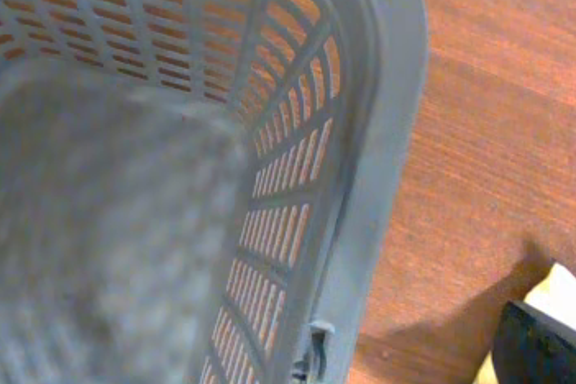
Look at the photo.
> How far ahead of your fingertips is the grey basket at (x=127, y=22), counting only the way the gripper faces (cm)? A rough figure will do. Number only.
26
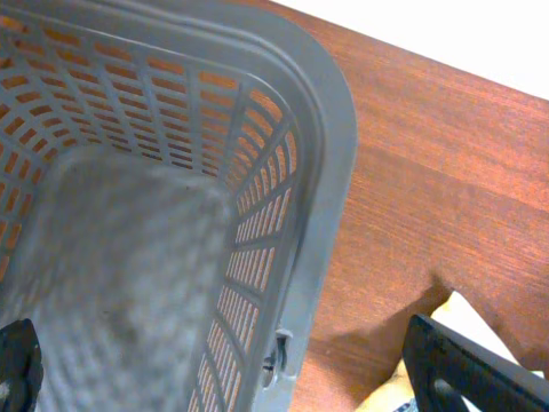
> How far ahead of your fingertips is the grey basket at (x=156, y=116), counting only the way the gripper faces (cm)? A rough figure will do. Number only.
24
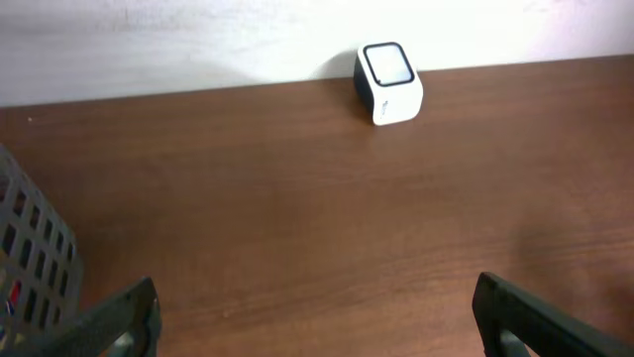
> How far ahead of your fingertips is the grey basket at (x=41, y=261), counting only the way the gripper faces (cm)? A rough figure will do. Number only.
15
